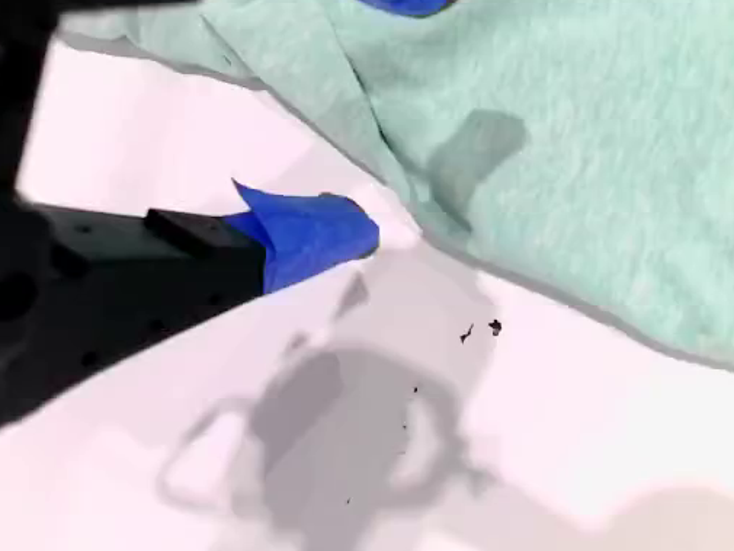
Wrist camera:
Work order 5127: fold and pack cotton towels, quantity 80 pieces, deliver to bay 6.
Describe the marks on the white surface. There are a few small, irregular black specks scattered on it.
How far back from the lens is the spot at (583, 493) in inches? Roughly is fine. The spot at (583, 493) sits about 5 inches away.
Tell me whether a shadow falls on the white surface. Yes, it does.
How far is the spot at pixel (321, 308) from the spot at (583, 493) in inches? Roughly is fine. Somewhere around 3 inches.
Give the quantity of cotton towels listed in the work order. 80 pieces
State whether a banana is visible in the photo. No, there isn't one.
